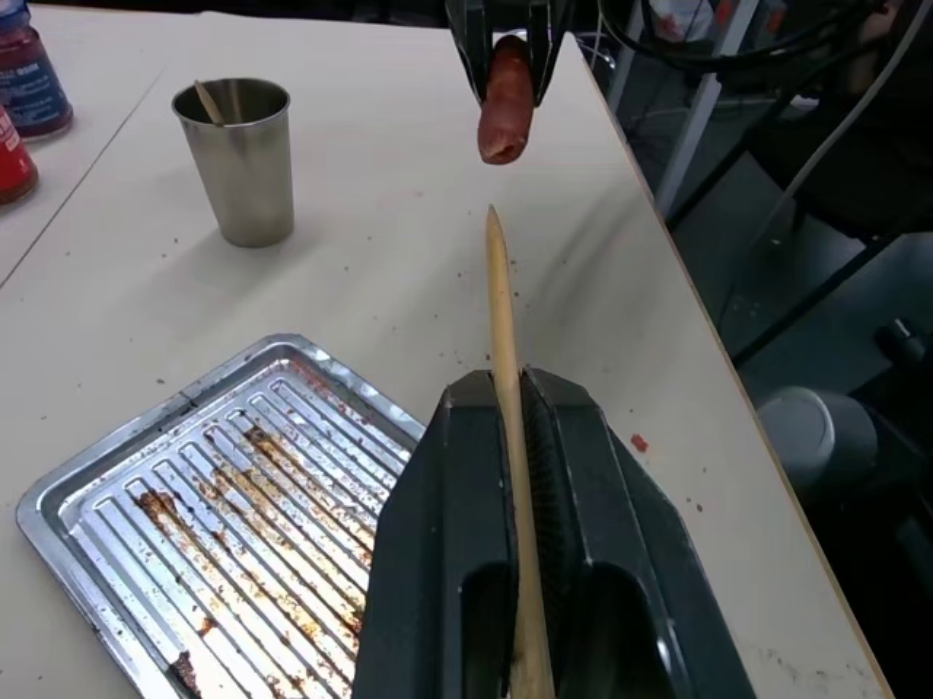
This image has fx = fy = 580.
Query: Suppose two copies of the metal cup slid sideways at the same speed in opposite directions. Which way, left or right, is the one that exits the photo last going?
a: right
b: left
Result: a
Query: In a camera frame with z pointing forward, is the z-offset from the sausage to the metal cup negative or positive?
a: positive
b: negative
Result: a
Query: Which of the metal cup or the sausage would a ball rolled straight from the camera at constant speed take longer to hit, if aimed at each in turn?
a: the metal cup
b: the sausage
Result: a
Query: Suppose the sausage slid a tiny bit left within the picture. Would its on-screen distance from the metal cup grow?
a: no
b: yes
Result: a
